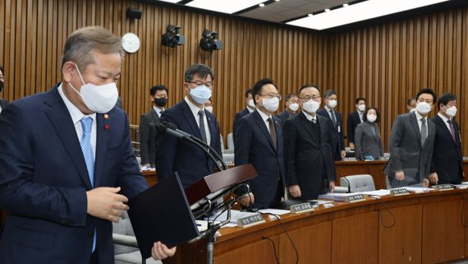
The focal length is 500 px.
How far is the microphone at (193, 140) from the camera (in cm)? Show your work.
Opposite edges: (160, 121), (228, 168)
True size across the line of sight: about 33.9 cm
Size in the image = sqrt((228 - 160)^2 + (168 - 121)^2) = 83 px
Distance = focal length * true size / size in the image = 500 * 33.9 / 83 = 204.2 cm
